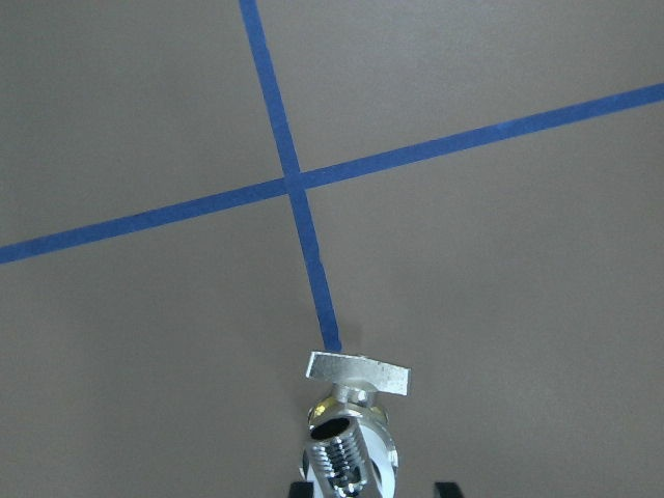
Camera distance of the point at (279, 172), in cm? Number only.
28.3
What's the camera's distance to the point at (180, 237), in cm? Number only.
28.3
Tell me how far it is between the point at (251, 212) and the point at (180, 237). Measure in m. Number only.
0.045
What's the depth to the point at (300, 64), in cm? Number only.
28.6
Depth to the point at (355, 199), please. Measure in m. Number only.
0.281
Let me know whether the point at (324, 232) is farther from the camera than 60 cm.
No
